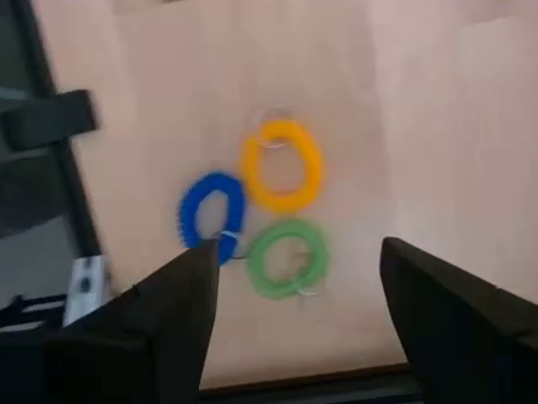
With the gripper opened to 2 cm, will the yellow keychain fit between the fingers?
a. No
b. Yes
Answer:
a.
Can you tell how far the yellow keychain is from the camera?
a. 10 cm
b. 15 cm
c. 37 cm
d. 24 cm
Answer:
d.
